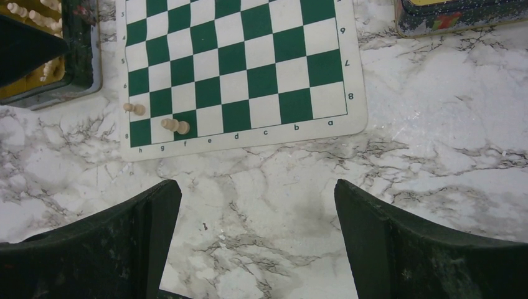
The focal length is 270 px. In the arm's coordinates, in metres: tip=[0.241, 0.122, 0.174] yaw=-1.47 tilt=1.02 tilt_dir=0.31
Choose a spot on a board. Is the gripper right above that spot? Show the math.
Board: pixel (241, 68)
Where the gripper would land: (309, 183)
Gap right in the image ≈ -0.078 m
Gap up in the image ≈ 0.142 m
Image right, in the arm's axes = (cos(yaw), sin(yaw)) = (cos(-1.47), sin(-1.47)) = (0.101, -0.995)
Image up, in the arm's axes = (-sin(yaw), cos(yaw)) = (0.995, 0.101)
Move = gap right · image right + gap up · image up = -0.078 · (0.101, -0.995) + 0.142 · (0.995, 0.101) = (0.133, 0.092) m
Target = tip + move = (0.241, 0.122) + (0.133, 0.092) = (0.374, 0.214) m
Distance to move = √(0.133² + 0.092²) = 0.162 m
Lined up (within 0.02 m)? 0.162 ≥ 0.02, so no
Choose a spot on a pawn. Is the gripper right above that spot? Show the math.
Pawn: pixel (132, 108)
Where the gripper would land: (309, 183)
Gap right in the image ≈ -0.240 m
Gap up in the image ≈ 0.105 m
Image right, in the arm's axes = (cos(yaw), sin(yaw)) = (cos(-1.47), sin(-1.47)) = (0.101, -0.995)
Image up, in the arm's axes = (-sin(yaw), cos(yaw)) = (0.995, 0.101)
Move = gap right · image right + gap up · image up = -0.240 · (0.101, -0.995) + 0.105 · (0.995, 0.101) = (0.080, 0.249) m
Target = tip + move = (0.241, 0.122) + (0.080, 0.249) = (0.321, 0.371) m
Distance to move = √(0.080² + 0.249²) = 0.262 m
Lined up (within 0.02 m)? 0.262 ≥ 0.02, so no
